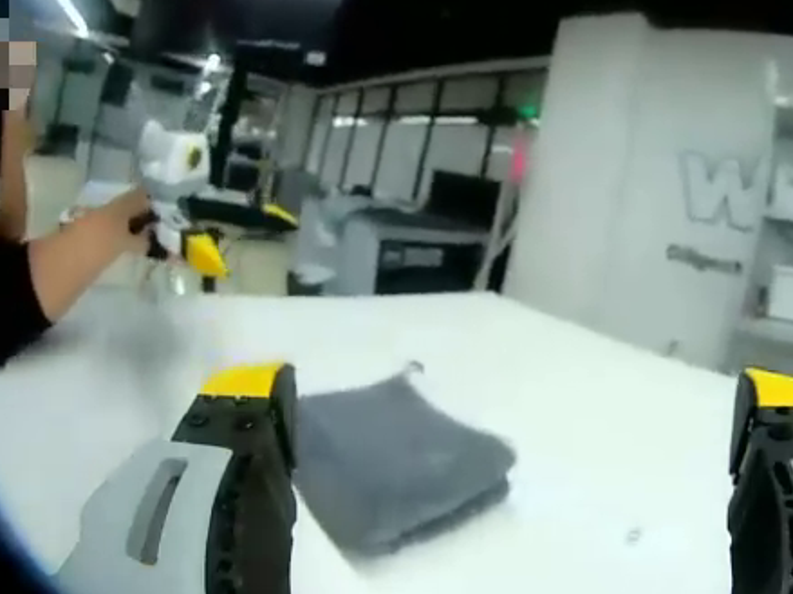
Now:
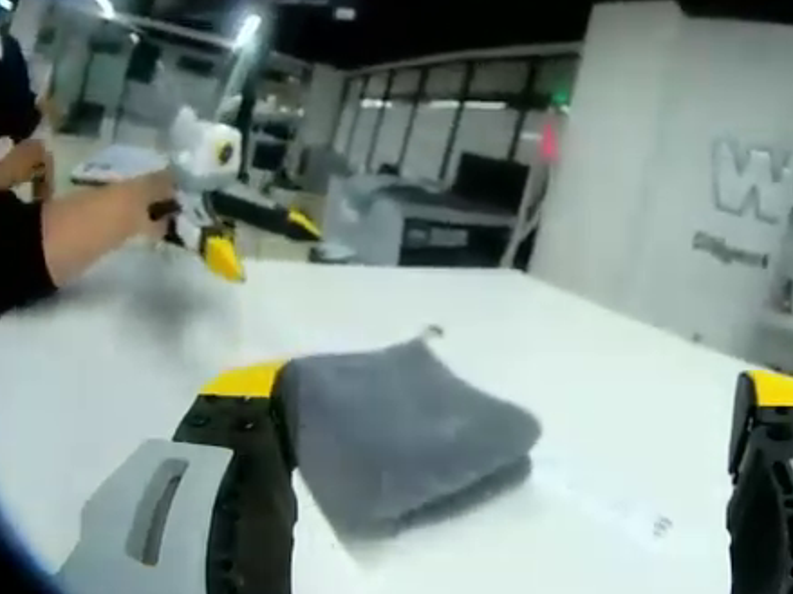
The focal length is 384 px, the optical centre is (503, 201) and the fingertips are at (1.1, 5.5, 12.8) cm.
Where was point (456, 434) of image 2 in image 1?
[441, 463]
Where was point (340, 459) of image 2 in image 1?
[336, 483]
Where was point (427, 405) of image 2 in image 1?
[412, 438]
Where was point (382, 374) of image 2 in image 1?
[367, 410]
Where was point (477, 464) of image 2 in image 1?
[462, 489]
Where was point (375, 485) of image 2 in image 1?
[371, 509]
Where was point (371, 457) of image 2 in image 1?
[364, 485]
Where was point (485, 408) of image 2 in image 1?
[466, 439]
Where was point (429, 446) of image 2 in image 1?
[417, 475]
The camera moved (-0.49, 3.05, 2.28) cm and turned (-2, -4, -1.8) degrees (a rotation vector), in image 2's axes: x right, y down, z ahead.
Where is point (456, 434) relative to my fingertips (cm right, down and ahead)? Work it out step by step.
Match in image 1: (441, 463)
Lens distortion: too large to triangulate
Depth: about 23.6 cm
Right of the camera: about -3.4 cm
Down from the camera: about 16.6 cm
Offset = (right, down, depth) - fingertips = (-3.4, 16.6, 23.6) - (1.1, 5.5, 12.8) = (-4.5, 11.1, 10.8) cm
If I closed now, would that point be between the fingertips? no
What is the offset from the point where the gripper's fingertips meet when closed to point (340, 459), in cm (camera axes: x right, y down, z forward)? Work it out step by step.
Match in image 1: (336, 483)
Lens distortion: too large to triangulate
Depth: about 19.3 cm
Right of the camera: about -10.7 cm
Down from the camera: about 17.0 cm
Offset = (right, down, depth) - fingertips = (-10.7, 17.0, 19.3) - (1.1, 5.5, 12.8) = (-11.8, 11.5, 6.5) cm
If I closed now, would that point be between the fingertips? no
